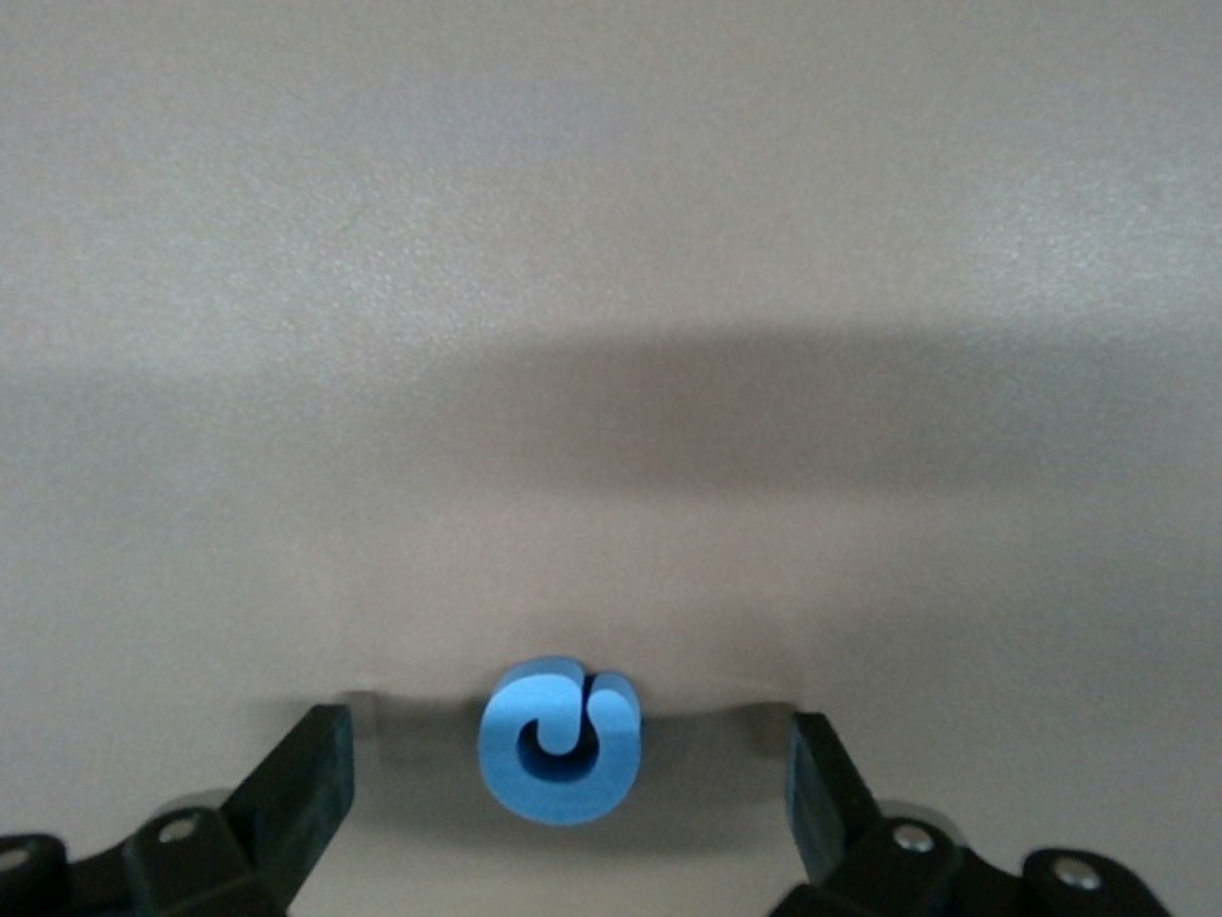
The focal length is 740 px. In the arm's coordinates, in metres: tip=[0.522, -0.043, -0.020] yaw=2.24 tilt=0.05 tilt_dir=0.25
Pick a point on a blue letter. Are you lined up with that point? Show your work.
Blue letter: at (558, 740)
Spot straight below the gripper: (570, 746)
Gap right in the picture ≈ 0.001 m
Gap up in the picture ≈ 0.012 m
Picture right, in the arm's axes = (cos(yaw), sin(yaw)) = (cos(2.24), sin(2.24)) = (-0.620, 0.784)
Picture up, in the arm's axes = (-sin(yaw), cos(yaw)) = (-0.784, -0.620)
Move = gap right × picture right + gap up × picture up = 0.001 × (-0.620, 0.784) + 0.012 × (-0.784, -0.620) = (-0.010, -0.007) m
Goal = tip + move = (0.522, -0.043) + (-0.010, -0.007) = (0.512, -0.050) m
Length of the move = √((-0.010)² + (-0.007)²) = 0.012 m
Lined up (within 0.02 m)? 0.012 < 0.02, so yes
